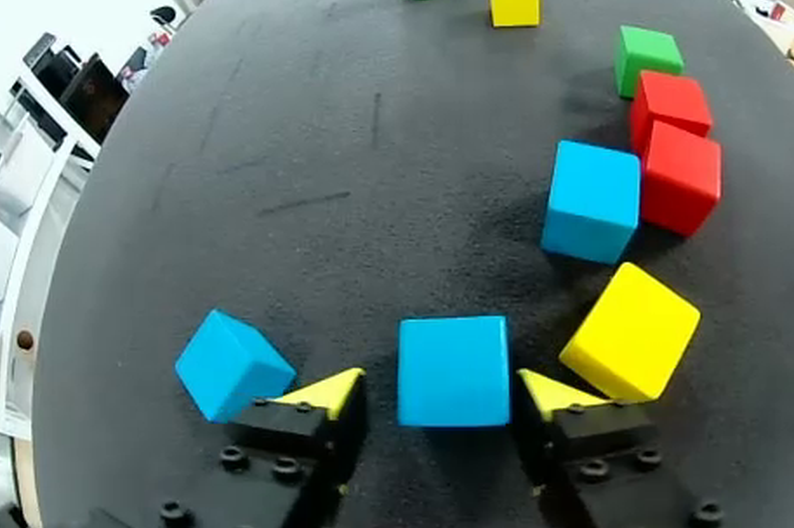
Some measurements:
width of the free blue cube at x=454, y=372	0.03m
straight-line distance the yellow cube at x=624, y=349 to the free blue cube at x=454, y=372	0.05m
